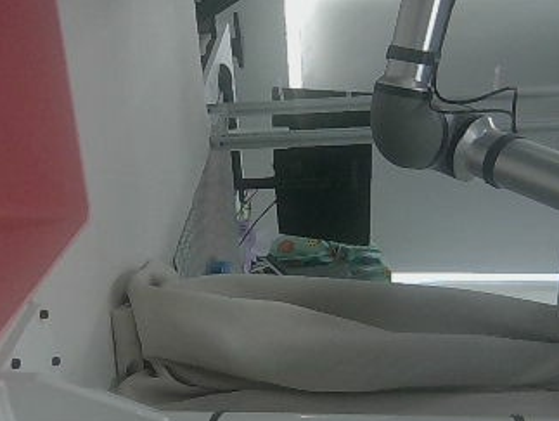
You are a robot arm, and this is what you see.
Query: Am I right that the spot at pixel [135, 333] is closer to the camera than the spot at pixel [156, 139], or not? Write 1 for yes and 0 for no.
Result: 1
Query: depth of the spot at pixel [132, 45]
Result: I'd estimate 1.21 metres.
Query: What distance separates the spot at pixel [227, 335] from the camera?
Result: It's 1.02 metres away.
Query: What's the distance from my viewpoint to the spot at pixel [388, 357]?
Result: Looks like 1.05 metres.
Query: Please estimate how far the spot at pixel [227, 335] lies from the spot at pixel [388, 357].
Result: About 0.21 metres.
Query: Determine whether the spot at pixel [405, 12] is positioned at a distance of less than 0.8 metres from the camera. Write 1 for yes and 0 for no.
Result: 0
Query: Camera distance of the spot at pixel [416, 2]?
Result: Its depth is about 1.30 metres.
